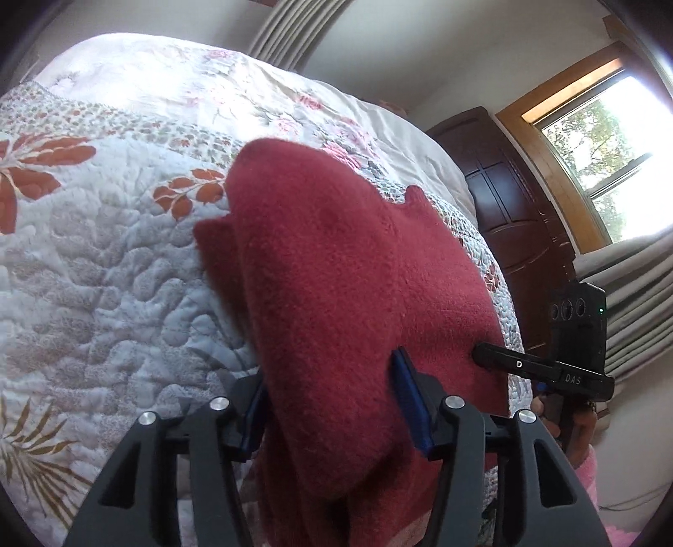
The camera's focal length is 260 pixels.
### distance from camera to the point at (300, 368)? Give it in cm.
8.4 centimeters

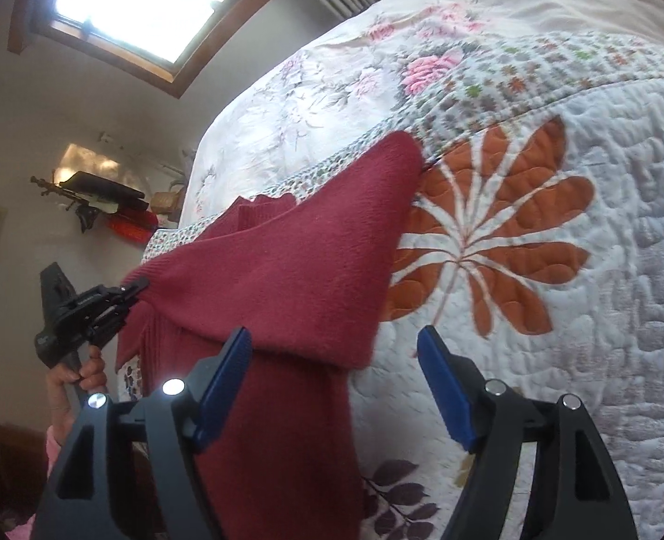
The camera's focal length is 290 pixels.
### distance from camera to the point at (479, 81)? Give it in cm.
16.3 centimeters

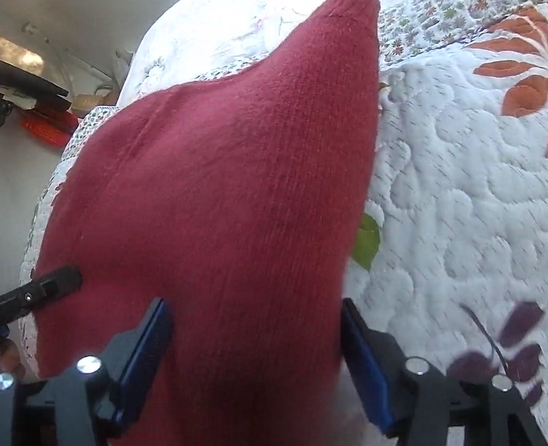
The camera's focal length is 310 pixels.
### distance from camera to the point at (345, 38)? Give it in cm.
14.1 centimeters

